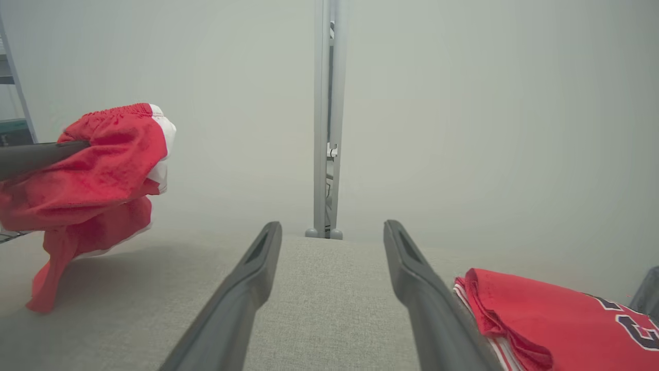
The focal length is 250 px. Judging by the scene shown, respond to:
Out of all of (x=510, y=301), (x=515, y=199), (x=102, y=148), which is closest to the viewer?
(x=102, y=148)

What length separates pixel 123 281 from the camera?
319 mm

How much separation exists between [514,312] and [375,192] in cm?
47.8

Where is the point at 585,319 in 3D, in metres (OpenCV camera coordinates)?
(0.266, 0.118, 0.252)

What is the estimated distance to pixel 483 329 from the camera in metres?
0.255

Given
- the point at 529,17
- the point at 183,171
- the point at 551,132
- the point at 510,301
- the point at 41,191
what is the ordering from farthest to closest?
the point at 183,171
the point at 551,132
the point at 529,17
the point at 510,301
the point at 41,191

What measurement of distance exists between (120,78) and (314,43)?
0.552 meters

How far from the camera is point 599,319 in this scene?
0.827 ft

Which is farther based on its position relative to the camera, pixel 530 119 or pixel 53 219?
pixel 530 119

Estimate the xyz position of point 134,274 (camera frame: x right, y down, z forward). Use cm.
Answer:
(-25.9, 9.1, 33.2)

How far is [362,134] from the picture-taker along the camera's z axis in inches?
26.15

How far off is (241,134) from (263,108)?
0.319 feet

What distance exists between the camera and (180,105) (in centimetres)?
69.4

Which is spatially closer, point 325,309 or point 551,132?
point 325,309

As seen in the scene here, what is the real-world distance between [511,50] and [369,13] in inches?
12.95

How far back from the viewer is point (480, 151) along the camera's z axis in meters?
0.631

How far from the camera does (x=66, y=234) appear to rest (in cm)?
24.7

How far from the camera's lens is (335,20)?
0.587 metres

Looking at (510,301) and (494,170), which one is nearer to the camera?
(510,301)

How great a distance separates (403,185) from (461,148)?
0.543ft

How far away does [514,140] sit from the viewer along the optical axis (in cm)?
61.1

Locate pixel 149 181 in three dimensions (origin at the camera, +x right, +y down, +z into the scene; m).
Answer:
(-0.187, -0.026, 0.261)

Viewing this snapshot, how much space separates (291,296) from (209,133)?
1.935 feet
